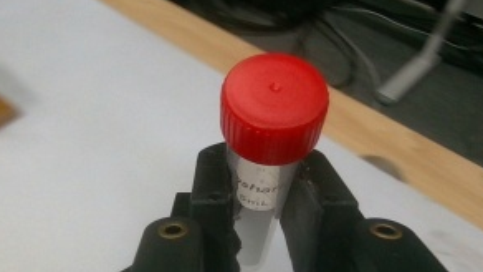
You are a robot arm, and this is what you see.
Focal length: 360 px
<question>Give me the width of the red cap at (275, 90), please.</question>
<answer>around 2.0cm</answer>
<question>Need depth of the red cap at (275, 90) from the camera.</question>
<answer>around 7.1cm</answer>
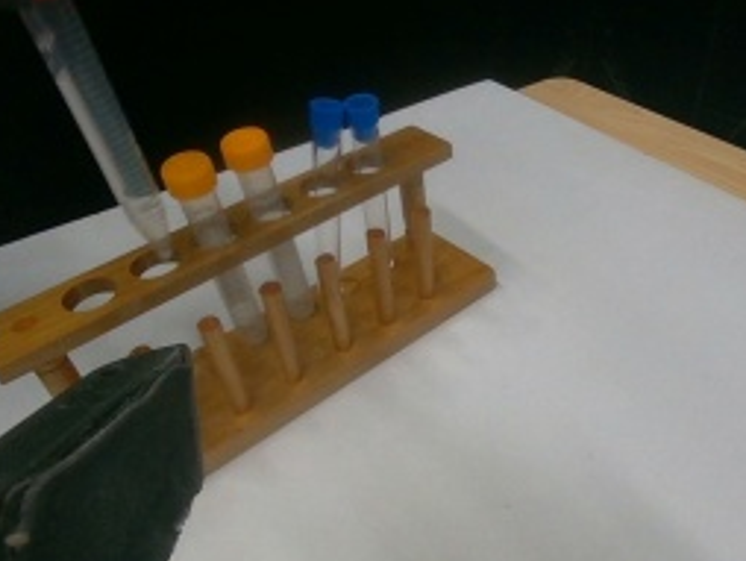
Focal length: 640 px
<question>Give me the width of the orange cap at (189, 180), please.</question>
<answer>around 2.1cm</answer>
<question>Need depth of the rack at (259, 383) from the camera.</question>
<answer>around 32.4cm</answer>
